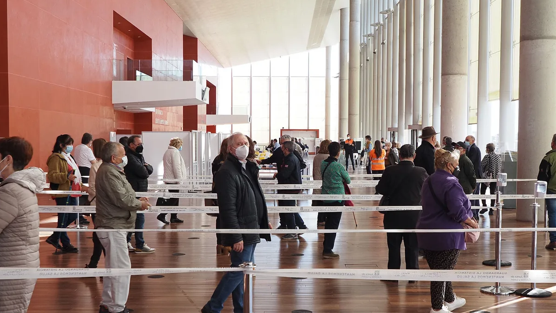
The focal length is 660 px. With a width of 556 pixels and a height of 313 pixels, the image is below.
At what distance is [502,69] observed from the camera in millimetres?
19245

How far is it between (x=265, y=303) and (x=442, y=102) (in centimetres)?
1499

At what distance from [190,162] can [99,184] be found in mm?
13895

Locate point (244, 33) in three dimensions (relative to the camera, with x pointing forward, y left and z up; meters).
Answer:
(45.76, 2.28, 8.47)

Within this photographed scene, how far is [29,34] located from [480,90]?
1358 centimetres

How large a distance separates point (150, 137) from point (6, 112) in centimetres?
502

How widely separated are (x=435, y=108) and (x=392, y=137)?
5002 millimetres

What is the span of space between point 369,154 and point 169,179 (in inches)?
400

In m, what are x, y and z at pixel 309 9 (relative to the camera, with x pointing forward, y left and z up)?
(44.33, -2.10, 9.86)

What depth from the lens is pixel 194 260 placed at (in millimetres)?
8838

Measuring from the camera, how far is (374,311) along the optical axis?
5.95 metres

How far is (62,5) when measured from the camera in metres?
19.3

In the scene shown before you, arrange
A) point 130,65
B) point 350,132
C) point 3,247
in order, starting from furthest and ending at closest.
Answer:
point 350,132, point 130,65, point 3,247

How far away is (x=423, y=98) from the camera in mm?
27741

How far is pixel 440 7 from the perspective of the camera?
961 inches

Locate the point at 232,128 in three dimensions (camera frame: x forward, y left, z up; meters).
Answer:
(62.95, 4.33, 2.61)

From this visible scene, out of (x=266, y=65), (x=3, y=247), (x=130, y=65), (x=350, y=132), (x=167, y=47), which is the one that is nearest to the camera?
(x=3, y=247)

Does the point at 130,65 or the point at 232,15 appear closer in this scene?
the point at 130,65

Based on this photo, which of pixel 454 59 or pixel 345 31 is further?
pixel 345 31

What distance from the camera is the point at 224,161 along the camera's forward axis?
5.30 meters

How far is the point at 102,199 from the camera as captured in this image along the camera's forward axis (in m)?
5.88

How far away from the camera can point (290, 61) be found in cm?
6202

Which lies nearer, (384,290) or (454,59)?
(384,290)
